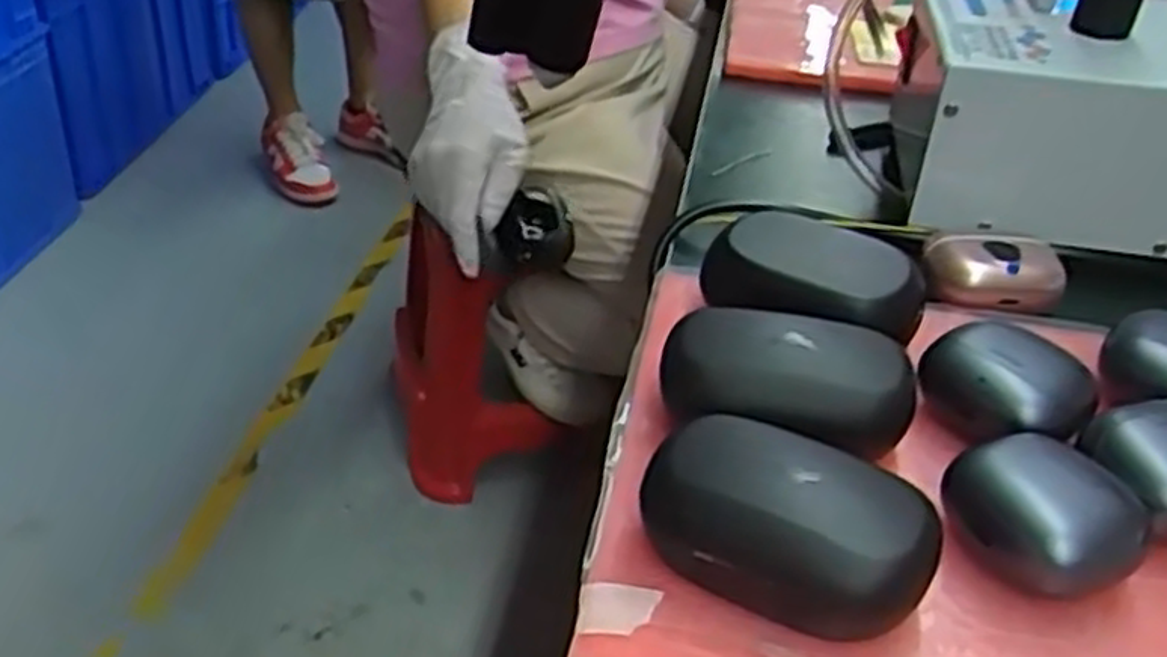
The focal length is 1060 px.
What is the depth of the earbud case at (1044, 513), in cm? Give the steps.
Edges: (947, 513), (1148, 513)
Real size ≈ 6.3 cm
Size in pixels = 1148 − 947 = 201 px
Distance from the camera = focal length × real size / size in pixels = 1060 × 6.3 / 201 = 33.2 cm
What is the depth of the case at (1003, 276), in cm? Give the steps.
Edges: (922, 262), (1067, 278)
Real size ≈ 6.4 cm
Size in pixels = √((1067 − 922)² + (278 − 262)²) = 146 px
Distance from the camera = focal length × real size / size in pixels = 1060 × 6.4 / 146 = 46.5 cm
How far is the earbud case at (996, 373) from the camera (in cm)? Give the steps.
Edges: (918, 380), (1096, 380)
Real size ≈ 6.4 cm
Size in pixels = 1096 − 918 = 178 px
Distance from the camera = focal length × real size / size in pixels = 1060 × 6.4 / 178 = 38.1 cm
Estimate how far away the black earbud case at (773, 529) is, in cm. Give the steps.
Edges: (649, 463), (929, 587)
Real size ≈ 9.2 cm
Size in pixels = √((929 − 649)² + (587 − 463)²) = 306 px
Distance from the camera = focal length × real size / size in pixels = 1060 × 9.2 / 306 = 31.9 cm
